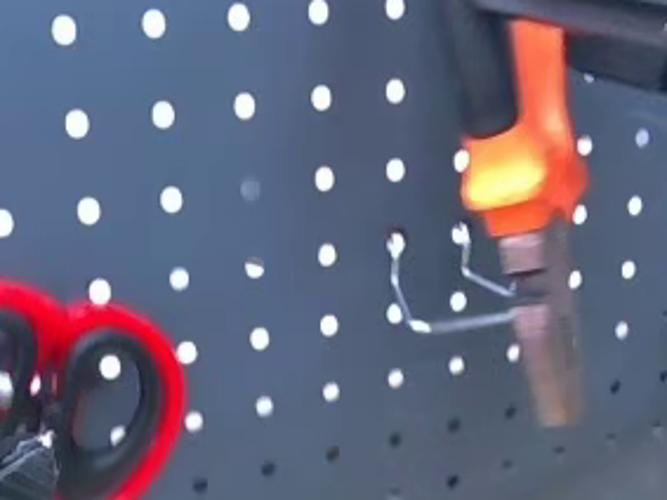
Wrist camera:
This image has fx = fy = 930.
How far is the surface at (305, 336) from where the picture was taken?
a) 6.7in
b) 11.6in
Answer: b
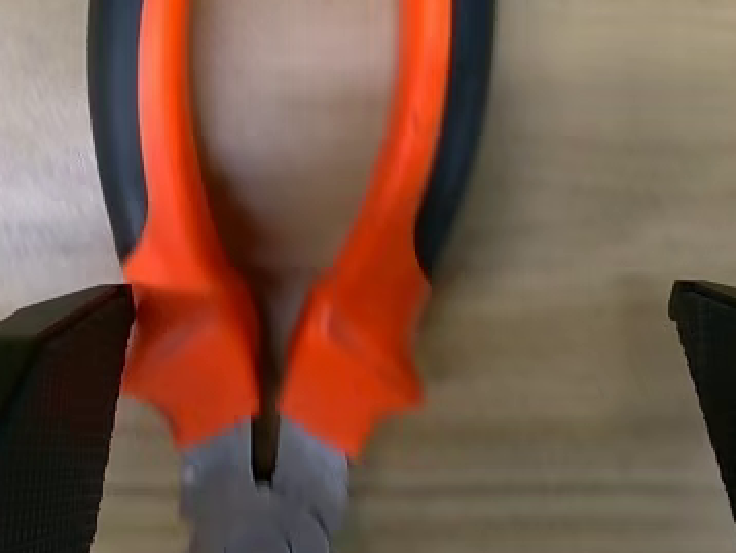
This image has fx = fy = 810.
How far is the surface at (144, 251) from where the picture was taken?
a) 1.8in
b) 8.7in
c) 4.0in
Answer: c
